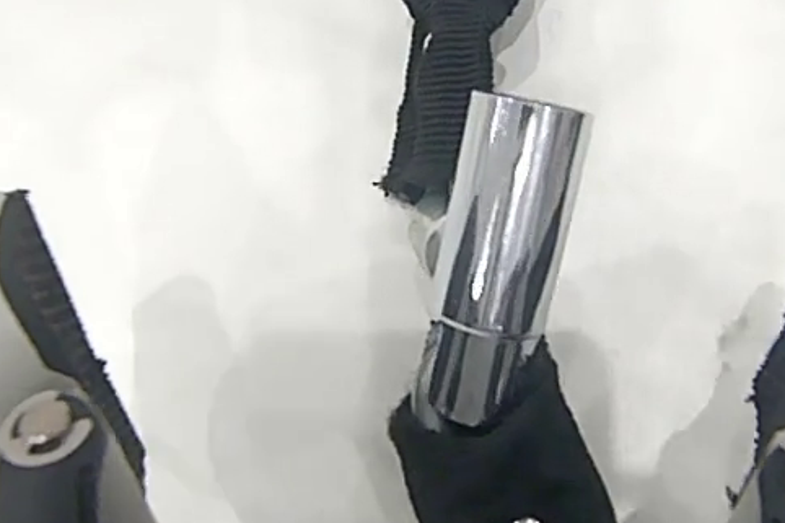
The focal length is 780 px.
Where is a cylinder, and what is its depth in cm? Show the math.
Position in the image: (520, 152)
Endpoints: (457, 425), (532, 101)
Apparent size = sqrt((532 - 457)^2 + (425 - 101)^2) = 333 px
True size: about 4.7 cm
Distance from the camera = focal length * true size / apparent size = 780 * 4.7 / 333 = 11.0 cm
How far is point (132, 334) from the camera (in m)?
0.15
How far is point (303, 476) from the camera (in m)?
0.14
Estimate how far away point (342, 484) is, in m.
0.14
